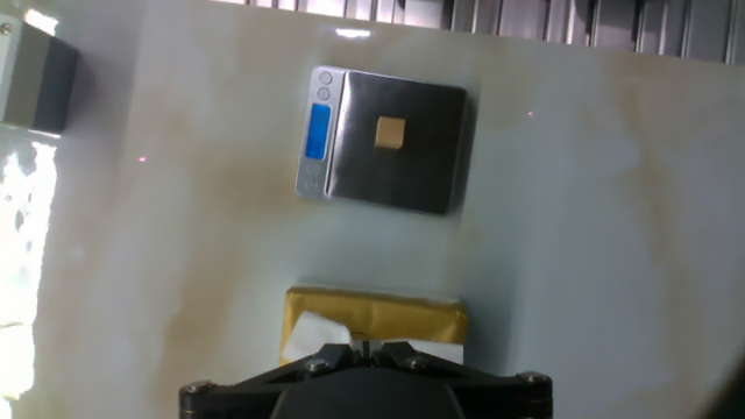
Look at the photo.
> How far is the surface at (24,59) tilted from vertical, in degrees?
3
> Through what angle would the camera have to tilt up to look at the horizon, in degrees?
88
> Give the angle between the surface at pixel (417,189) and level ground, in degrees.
2
